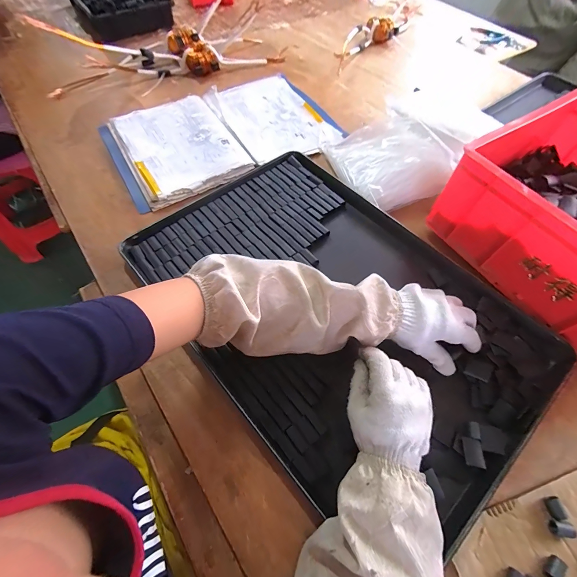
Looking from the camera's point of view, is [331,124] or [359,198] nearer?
[359,198]

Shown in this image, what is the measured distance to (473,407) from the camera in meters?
0.37

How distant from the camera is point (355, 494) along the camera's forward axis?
26.5 centimetres

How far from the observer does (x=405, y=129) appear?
587 mm

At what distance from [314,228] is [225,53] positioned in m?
0.71

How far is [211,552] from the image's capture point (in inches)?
12.25

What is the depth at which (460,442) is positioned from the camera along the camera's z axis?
346mm

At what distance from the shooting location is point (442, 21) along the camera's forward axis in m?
1.16

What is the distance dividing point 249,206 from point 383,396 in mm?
397

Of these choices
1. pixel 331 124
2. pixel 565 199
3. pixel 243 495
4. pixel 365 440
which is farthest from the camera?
pixel 331 124

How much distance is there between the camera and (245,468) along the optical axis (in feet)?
1.11

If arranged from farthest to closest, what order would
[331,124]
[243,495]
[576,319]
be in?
[331,124], [576,319], [243,495]

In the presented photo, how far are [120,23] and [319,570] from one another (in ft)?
4.46

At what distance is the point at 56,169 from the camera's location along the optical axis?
61.6 centimetres

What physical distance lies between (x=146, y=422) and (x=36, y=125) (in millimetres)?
779

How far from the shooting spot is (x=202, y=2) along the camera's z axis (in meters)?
1.05

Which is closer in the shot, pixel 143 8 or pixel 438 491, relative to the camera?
pixel 438 491

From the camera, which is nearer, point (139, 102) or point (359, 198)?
point (359, 198)

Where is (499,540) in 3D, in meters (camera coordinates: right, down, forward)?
(0.227, 0.272, 0.297)

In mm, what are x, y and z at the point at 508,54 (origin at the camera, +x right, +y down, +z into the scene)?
(799, -848, 1089)

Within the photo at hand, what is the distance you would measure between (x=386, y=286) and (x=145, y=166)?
1.719ft

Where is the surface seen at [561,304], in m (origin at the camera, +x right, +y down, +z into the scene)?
(0.376, 0.022, 0.393)

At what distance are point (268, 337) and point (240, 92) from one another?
69.1cm
